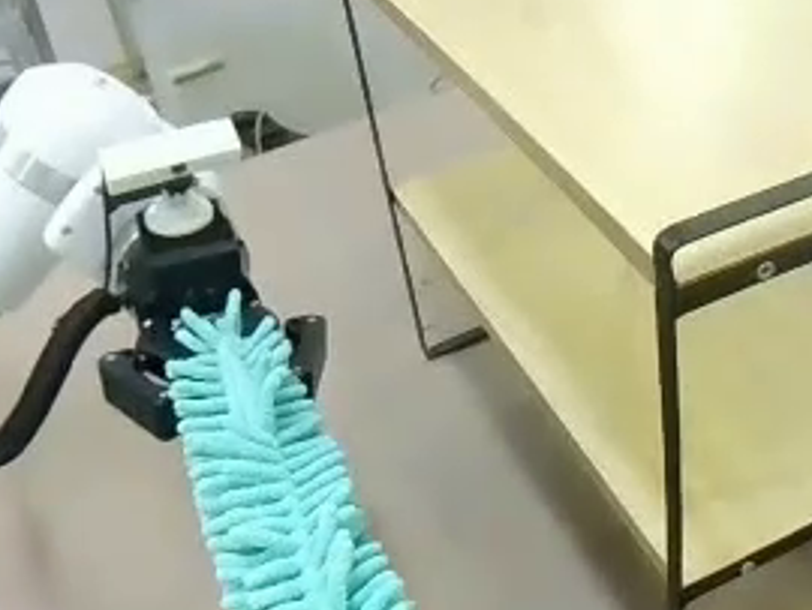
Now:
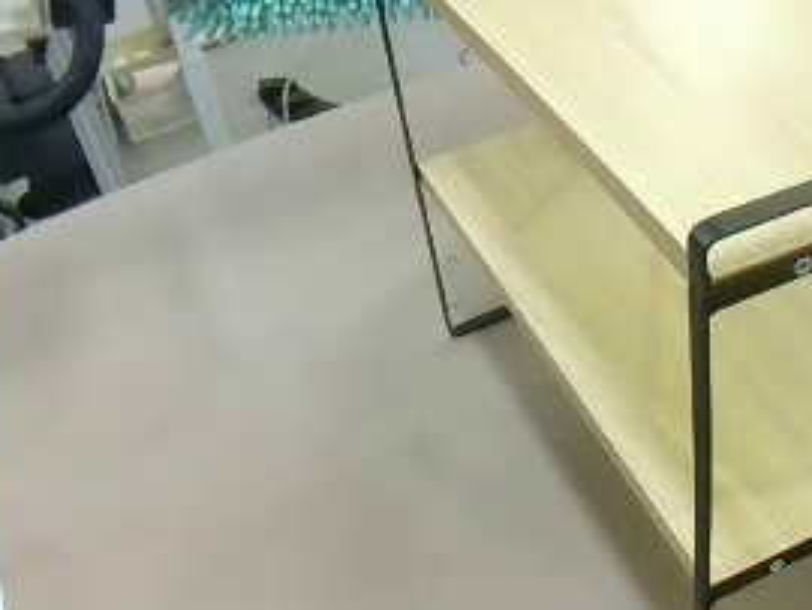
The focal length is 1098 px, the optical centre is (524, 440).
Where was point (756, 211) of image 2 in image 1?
[719, 217]
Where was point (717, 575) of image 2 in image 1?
[689, 577]
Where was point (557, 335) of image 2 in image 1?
[532, 350]
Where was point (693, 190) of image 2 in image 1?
[659, 201]
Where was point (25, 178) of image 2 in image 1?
hidden
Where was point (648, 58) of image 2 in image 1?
[616, 79]
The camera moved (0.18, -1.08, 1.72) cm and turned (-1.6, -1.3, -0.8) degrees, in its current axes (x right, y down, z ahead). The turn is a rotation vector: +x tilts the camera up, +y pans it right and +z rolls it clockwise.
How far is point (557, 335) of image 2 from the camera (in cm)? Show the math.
Same point in image 1: (532, 350)
Lens distortion: small
Corrected for the turn = (532, 350) rotated by (1.6, 1.3, 0.8) degrees = (558, 319)
Disparity in y = 319 - 335 = -16 px
Pixels from centre = 319 - 440 = -121 px
Depth = (focal length · move down - pixels from centre · move ahead) / disparity = (1098 · (-1.08) - (-121) · 1.72) / (-16) = (-1185.84 - (-208.12)) / (-16) = -977.72 / (-16) = 61.1 cm
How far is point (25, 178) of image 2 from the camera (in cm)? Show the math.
Same point in image 1: hidden, so can't triangulate
Depth by eye ≈ 230.0 cm
